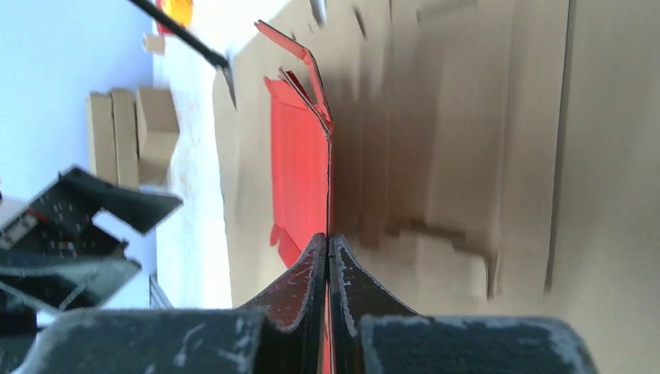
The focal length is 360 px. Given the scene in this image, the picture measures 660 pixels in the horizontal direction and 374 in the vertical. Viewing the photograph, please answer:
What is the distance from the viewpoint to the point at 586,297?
152 millimetres

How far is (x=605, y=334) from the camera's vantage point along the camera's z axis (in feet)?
0.483

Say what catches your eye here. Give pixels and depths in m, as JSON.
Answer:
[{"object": "card", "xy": [298, 166], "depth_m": 0.296}]

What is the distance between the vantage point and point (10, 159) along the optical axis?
0.676m

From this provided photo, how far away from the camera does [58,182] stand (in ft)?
1.202

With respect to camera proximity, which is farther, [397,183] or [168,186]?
[168,186]

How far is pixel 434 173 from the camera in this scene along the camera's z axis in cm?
21.1

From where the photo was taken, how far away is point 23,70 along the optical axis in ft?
2.175

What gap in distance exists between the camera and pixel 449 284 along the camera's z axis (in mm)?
205

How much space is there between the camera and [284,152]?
1.075 feet

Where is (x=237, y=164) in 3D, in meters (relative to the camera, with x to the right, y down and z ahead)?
(-0.110, -0.027, 0.436)

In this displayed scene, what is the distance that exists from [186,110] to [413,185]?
0.472m

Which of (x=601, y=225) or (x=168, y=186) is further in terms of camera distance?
(x=168, y=186)

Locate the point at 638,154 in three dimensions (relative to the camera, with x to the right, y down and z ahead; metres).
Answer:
(0.120, -0.013, 0.136)

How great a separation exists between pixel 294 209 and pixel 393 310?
0.803ft

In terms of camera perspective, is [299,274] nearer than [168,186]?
Yes

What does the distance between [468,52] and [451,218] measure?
0.091 meters

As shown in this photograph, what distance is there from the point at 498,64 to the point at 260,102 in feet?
0.849
